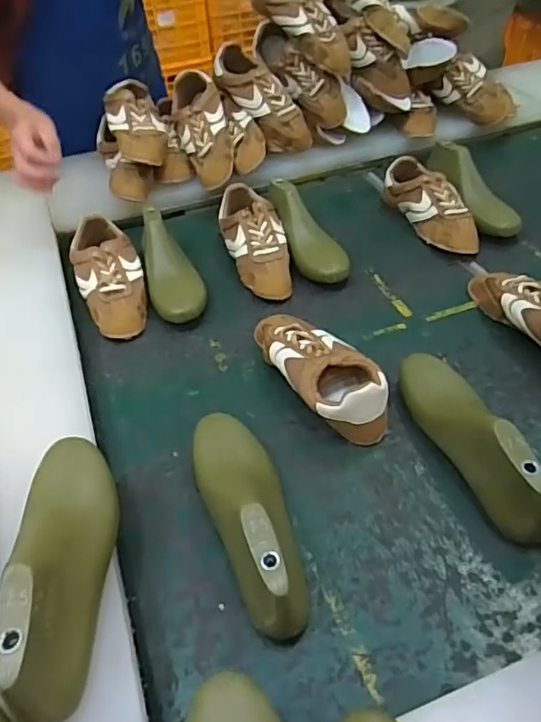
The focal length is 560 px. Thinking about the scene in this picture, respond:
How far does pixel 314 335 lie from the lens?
0.70 m

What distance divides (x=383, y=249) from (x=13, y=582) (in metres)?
0.72

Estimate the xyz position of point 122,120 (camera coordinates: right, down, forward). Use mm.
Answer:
(-258, -420, 981)

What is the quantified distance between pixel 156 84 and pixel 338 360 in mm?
872

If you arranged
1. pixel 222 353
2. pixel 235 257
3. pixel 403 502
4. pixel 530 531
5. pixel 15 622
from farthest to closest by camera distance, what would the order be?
1. pixel 235 257
2. pixel 222 353
3. pixel 403 502
4. pixel 530 531
5. pixel 15 622

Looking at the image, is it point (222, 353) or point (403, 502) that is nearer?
point (403, 502)

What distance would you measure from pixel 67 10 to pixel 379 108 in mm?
591

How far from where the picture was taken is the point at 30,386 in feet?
2.19

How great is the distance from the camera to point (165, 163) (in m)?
1.00

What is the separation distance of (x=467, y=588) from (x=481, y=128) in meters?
0.95

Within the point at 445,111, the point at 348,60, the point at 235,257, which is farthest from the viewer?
the point at 445,111

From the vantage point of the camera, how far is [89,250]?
858 millimetres

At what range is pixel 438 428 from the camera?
1.958 feet

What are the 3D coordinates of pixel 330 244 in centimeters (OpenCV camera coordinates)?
(9.3, -17.9, 86.6)

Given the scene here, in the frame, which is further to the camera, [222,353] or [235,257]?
[235,257]

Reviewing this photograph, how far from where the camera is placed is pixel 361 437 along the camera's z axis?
633mm

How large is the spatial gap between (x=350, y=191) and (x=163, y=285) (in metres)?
0.42

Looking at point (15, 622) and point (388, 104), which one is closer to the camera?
point (15, 622)

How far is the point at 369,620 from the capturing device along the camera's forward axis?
507mm

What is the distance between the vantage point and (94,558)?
1.566 feet

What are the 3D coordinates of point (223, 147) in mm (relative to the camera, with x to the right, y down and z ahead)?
(-83, -376, 989)

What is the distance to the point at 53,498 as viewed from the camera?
519mm

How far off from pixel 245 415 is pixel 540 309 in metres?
0.39
